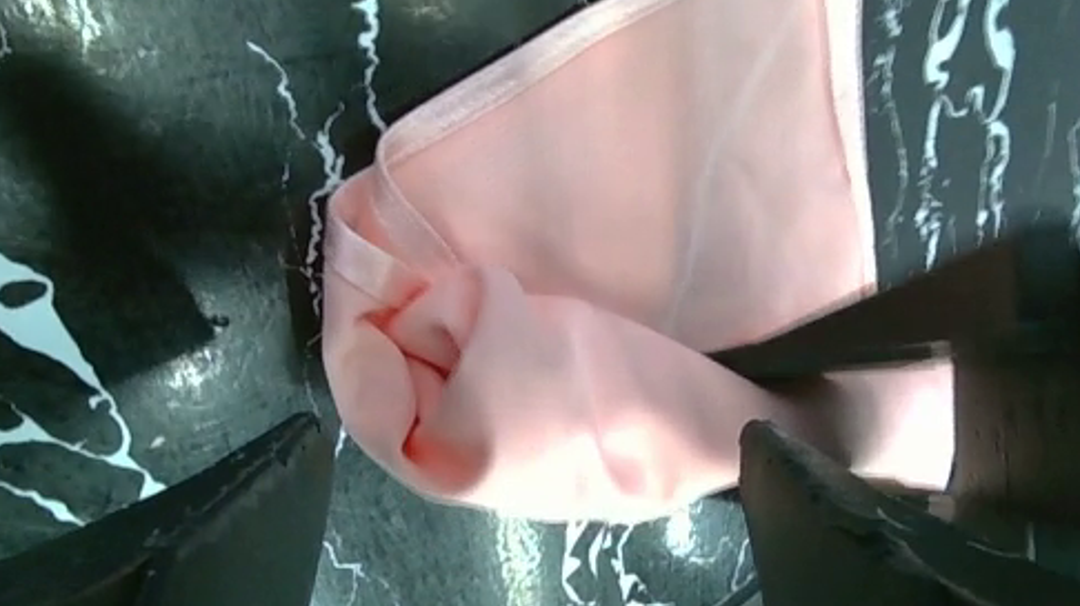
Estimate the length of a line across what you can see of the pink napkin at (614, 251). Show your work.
Real span ≈ 11.5 cm
Edges: (570, 19), (664, 514)
Span in pixels = √((664 - 570)² + (514 - 19)²) = 504 px
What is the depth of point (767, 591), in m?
0.135
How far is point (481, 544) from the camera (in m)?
0.230
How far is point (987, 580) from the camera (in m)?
0.081
